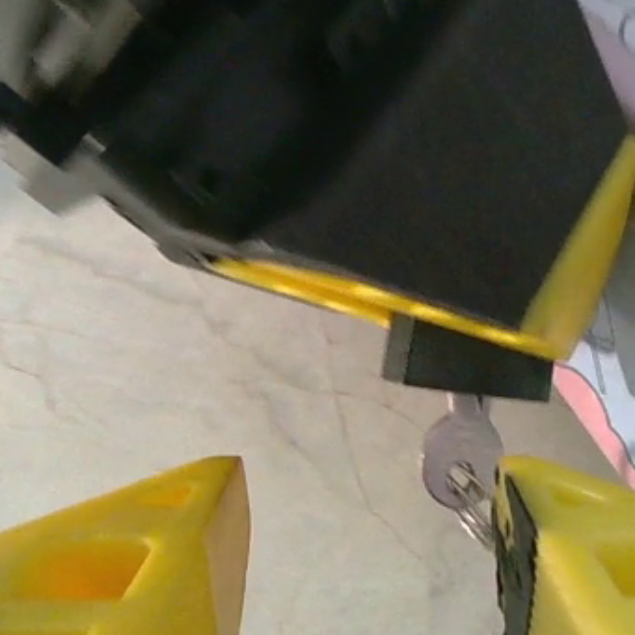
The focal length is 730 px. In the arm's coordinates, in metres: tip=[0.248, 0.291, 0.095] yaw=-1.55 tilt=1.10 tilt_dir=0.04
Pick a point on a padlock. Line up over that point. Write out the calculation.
Padlock: pixel (466, 356)
Spot straight below the gripper: (382, 608)
Gap right in the picture ≈ 0.016 m
Gap up in the picture ≈ 0.027 m
Picture right, in the arm's axes = (cos(yaw), sin(yaw)) = (cos(-1.55), sin(-1.55)) = (0.021, -1.000)
Picture up, in the arm's axes = (-sin(yaw), cos(yaw)) = (1.000, 0.021)
Move = gap right × picture right + gap up × picture up = 0.016 × (0.021, -1.000) + 0.027 × (1.000, 0.021) = (0.027, -0.015) m
Target = tip + move = (0.248, 0.291) + (0.027, -0.015) = (0.275, 0.276) m
Length of the move = √(0.027² + (-0.015)²) = 0.031 m
Lined up before the move (within 0.02 m)? 0.031 ≥ 0.02, so no
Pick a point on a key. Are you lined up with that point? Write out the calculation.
Key: pixel (460, 442)
Spot straight below the gripper: (382, 608)
Gap right in the picture ≈ 0.014 m
Gap up in the picture ≈ 0.016 m
Picture right, in the arm's axes = (cos(yaw), sin(yaw)) = (cos(-1.55), sin(-1.55)) = (0.021, -1.000)
Picture up, in the arm's axes = (-sin(yaw), cos(yaw)) = (1.000, 0.021)
Move = gap right × picture right + gap up × picture up = 0.014 × (0.021, -1.000) + 0.016 × (1.000, 0.021) = (0.016, -0.014) m
Target = tip + move = (0.248, 0.291) + (0.016, -0.014) = (0.264, 0.277) m
Length of the move = √(0.016² + (-0.014)²) = 0.021 m
Lined up (within 0.02 m)? 0.021 ≥ 0.02, so no
